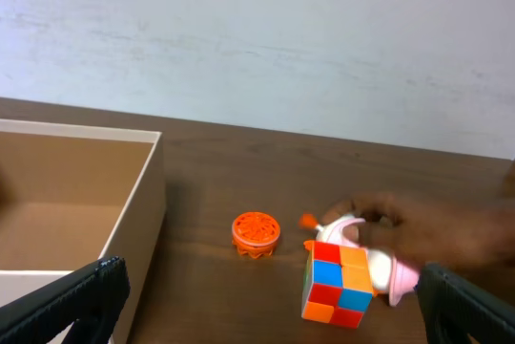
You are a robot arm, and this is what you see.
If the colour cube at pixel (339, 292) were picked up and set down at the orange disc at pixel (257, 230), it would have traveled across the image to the left.
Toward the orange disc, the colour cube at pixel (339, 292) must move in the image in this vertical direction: up.
